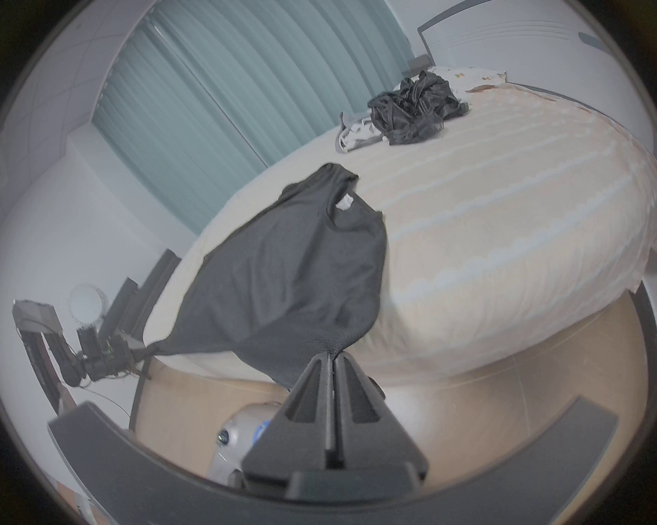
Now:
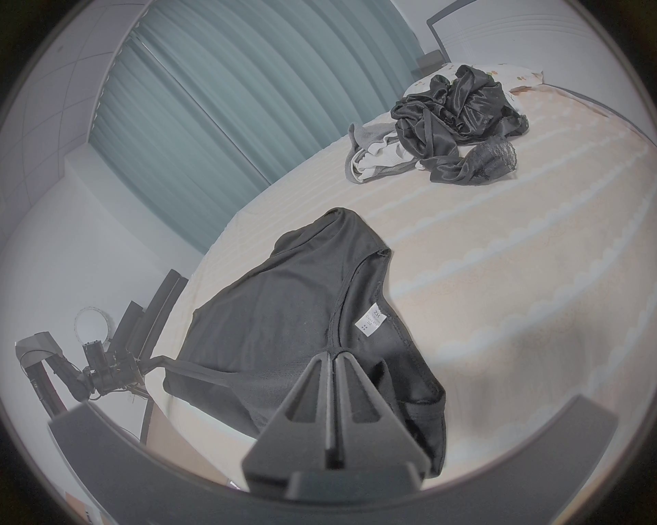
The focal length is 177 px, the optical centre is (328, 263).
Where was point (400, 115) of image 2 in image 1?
[373, 105]
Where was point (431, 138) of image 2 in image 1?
[391, 119]
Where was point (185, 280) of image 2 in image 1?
[179, 259]
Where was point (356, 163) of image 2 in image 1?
[343, 138]
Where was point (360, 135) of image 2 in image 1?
[347, 119]
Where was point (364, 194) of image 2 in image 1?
[347, 157]
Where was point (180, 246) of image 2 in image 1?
[176, 226]
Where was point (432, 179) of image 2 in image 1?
[390, 144]
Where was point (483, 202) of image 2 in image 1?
[416, 150]
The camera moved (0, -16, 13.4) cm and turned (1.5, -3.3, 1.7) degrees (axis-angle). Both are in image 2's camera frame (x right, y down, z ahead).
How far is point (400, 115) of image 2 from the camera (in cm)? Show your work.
Match in image 1: (373, 105)
Lens distortion: too large to triangulate
Depth ≈ 25.9 cm
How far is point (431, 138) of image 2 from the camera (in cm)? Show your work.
Match in image 1: (391, 119)
Lens distortion: too large to triangulate
Depth ≈ 23.9 cm
